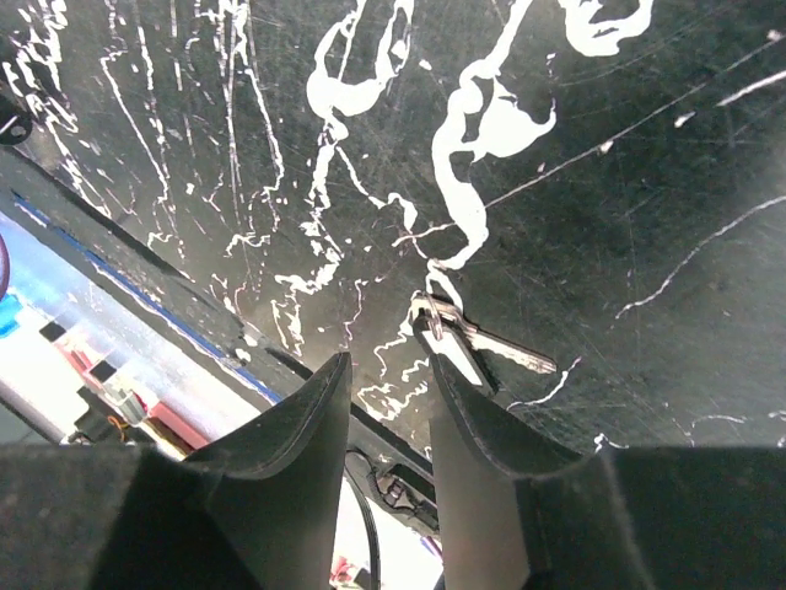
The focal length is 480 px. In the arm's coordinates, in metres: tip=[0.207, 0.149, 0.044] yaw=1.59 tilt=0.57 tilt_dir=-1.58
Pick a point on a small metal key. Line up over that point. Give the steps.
Small metal key: at (437, 310)
Going straight down, the gripper lands at: (436, 302)
Error right in the image ≈ 0.001 m
Error up in the image ≈ -0.004 m
Image right, in the arm's axes = (cos(yaw), sin(yaw)) = (cos(1.59), sin(1.59)) = (-0.019, 1.000)
Image up, in the arm's axes = (-sin(yaw), cos(yaw)) = (-1.000, -0.019)
Move = error right × image right + error up × image up = 0.001 × (-0.019, 1.000) + (-0.004) × (-1.000, -0.019) = (0.004, 0.001) m
New position = tip + move = (0.207, 0.149) + (0.004, 0.001) = (0.211, 0.150) m
Distance to move = √(0.004² + 0.001²) = 0.004 m
Lined up already (within 0.02 m)? 0.004 < 0.02, so yes
